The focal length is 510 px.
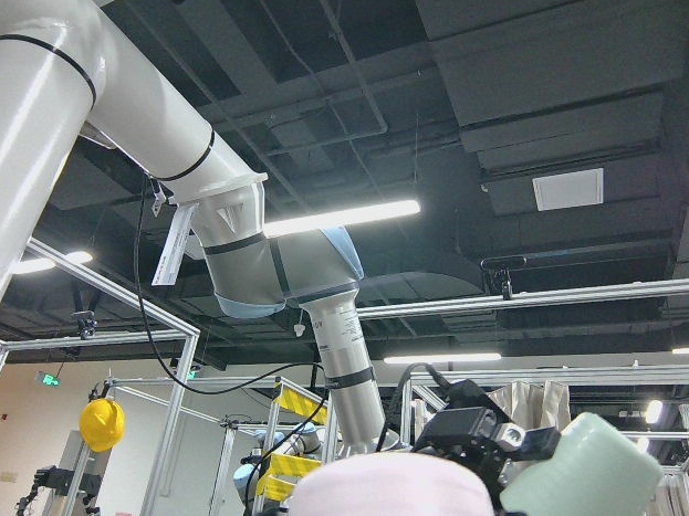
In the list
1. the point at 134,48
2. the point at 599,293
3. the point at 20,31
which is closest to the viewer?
the point at 20,31

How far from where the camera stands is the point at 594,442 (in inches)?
13.78

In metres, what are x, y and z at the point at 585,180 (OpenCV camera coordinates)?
(1.950, -0.627, 4.128)

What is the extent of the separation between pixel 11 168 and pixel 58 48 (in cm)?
15.7

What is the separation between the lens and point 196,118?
2.531ft

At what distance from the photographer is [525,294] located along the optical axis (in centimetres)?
143.0

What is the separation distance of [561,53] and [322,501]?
10.284 feet

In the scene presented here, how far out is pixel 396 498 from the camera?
17.4cm

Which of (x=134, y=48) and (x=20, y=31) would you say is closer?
(x=20, y=31)

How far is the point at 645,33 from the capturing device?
265.1 centimetres

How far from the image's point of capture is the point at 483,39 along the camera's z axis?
2.754m

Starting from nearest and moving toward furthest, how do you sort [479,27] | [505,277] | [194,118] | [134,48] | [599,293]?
[134,48] < [194,118] < [599,293] < [505,277] < [479,27]

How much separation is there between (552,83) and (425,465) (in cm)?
324.9

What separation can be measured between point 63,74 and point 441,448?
56.2 centimetres

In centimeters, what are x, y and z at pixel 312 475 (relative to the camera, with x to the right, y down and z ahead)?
(-1.2, 8.2, 19.4)

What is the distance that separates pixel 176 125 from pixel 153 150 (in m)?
0.049

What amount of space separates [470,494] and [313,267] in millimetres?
718

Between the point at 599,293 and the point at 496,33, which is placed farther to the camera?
the point at 496,33

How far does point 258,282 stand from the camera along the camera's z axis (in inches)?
34.25

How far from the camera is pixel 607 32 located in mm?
2664

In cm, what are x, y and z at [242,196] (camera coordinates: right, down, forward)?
(-16.6, -10.1, 83.4)

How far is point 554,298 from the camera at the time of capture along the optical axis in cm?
139.1

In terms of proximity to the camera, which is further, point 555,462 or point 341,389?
point 341,389
